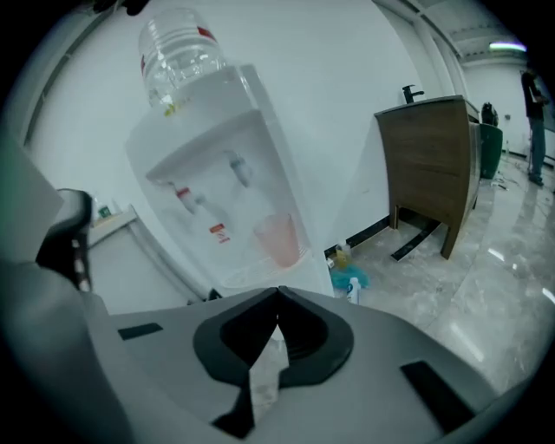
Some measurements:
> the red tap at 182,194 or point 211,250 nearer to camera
red tap at 182,194
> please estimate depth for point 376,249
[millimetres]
675
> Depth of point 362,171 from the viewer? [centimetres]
59.9
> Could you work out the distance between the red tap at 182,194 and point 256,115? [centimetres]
18.6
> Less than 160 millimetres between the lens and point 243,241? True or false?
false
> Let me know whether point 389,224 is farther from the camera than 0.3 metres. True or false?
true
